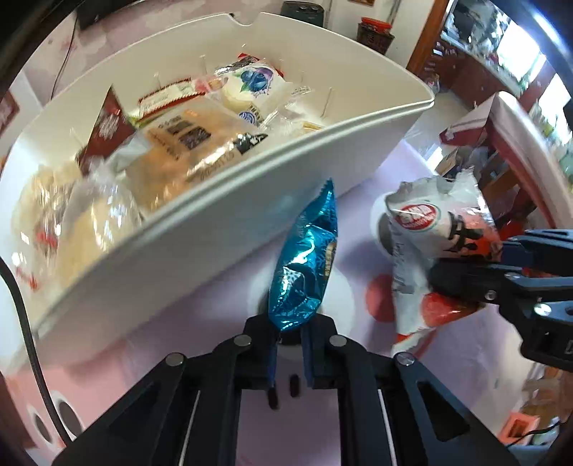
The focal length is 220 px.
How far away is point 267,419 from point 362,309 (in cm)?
9.3

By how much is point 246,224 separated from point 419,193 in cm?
8.1

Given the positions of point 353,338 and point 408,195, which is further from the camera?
point 353,338

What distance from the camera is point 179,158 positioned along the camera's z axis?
0.105 meters

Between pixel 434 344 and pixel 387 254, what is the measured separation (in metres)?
0.080

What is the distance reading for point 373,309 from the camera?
13.2cm

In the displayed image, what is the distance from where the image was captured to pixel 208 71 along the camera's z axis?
0.648 feet

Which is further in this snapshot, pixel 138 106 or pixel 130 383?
pixel 138 106

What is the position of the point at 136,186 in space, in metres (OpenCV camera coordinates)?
(-0.082, -0.032, 0.099)

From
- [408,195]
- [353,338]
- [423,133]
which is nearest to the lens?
[408,195]

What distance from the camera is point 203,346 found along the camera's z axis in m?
0.116

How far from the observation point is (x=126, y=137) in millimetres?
93

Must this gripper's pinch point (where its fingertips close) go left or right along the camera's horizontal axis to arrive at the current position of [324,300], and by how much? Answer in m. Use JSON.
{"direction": "right", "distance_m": 0.025}

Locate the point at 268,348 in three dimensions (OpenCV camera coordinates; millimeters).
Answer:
(-6, 40, 76)

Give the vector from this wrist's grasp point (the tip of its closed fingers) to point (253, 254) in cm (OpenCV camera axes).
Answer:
(-2.0, -2.7, 0.7)

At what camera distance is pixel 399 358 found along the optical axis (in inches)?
2.56

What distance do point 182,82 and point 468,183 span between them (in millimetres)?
279

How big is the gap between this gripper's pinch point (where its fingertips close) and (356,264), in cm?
5.3

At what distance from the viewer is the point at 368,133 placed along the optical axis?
2.90 inches

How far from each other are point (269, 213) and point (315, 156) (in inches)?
1.30

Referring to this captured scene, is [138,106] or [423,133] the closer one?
[138,106]

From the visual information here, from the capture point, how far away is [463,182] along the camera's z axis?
90 millimetres

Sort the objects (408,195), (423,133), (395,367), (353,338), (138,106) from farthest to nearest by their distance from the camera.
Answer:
(423,133)
(138,106)
(353,338)
(408,195)
(395,367)

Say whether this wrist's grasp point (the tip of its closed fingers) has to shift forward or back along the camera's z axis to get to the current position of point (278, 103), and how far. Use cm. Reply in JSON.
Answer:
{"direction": "forward", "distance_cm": 2.1}

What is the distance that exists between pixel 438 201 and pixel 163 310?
0.547 feet

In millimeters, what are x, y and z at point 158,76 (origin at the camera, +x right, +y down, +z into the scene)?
(-143, -188, 163)

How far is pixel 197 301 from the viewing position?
12.5 cm
